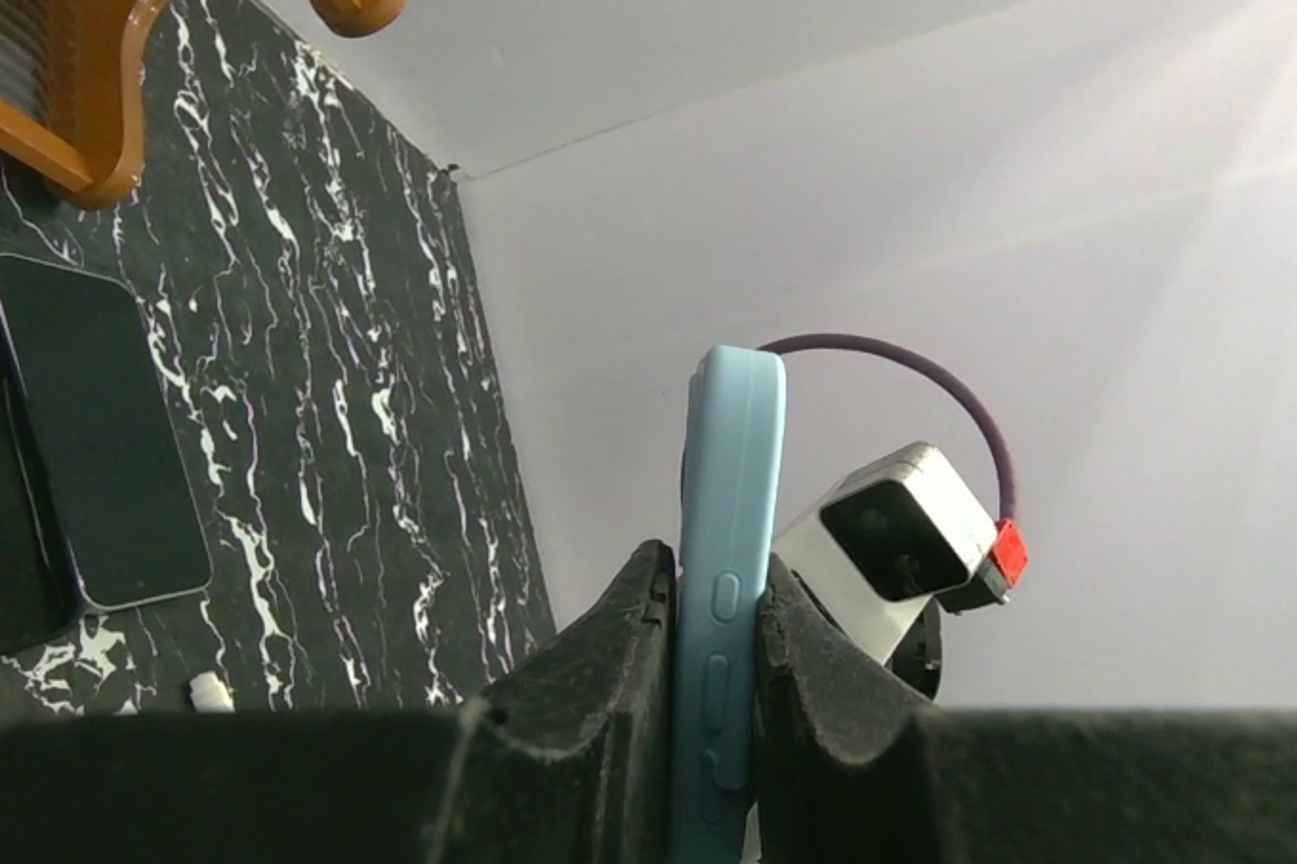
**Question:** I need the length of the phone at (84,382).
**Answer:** That's around 14.6 cm.

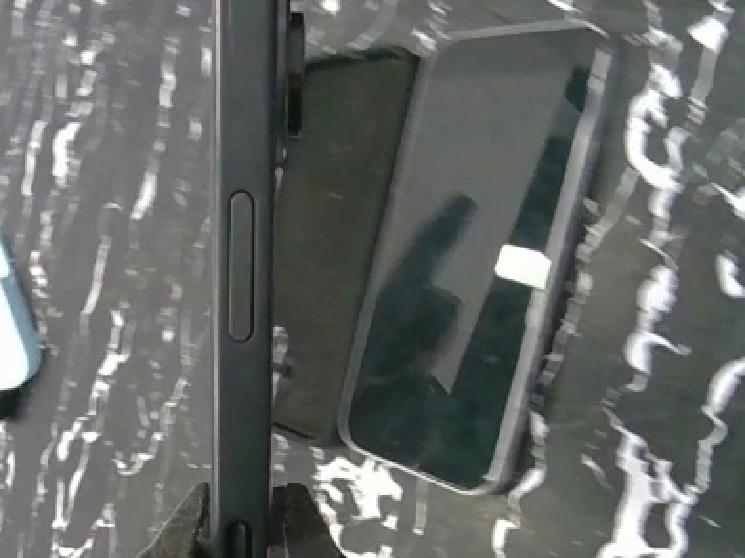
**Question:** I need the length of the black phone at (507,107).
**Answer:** That's around 14.5 cm.

